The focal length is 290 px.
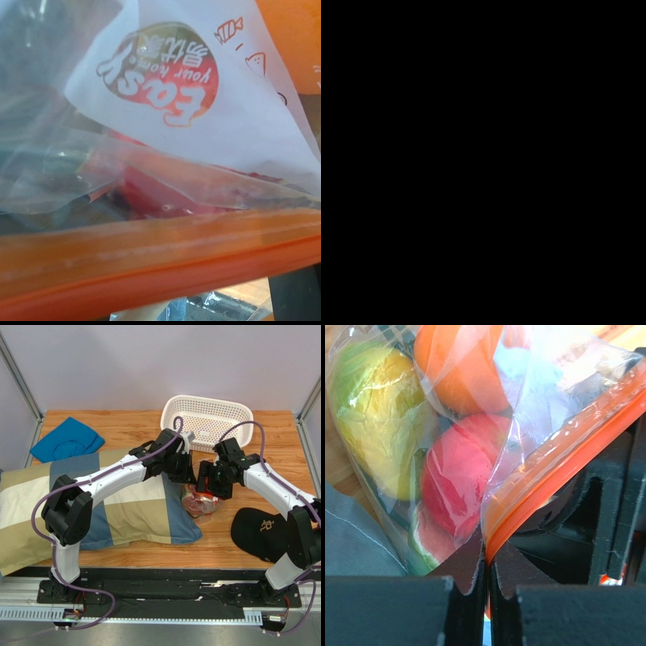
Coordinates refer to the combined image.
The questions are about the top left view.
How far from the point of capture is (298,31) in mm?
151

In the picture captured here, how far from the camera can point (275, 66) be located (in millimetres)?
157

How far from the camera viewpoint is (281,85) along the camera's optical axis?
0.514 feet

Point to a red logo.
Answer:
(164,74)

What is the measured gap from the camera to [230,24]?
0.159m

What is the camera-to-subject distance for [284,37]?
6.08 inches

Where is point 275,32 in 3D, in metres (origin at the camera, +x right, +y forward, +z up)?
(0.065, 0.155, 0.072)

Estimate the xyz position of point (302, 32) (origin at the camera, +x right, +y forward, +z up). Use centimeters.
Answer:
(7.8, 15.0, 7.1)

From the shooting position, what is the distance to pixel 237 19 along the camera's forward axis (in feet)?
0.518

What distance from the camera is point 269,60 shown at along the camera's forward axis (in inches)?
6.17

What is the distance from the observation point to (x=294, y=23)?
150 mm
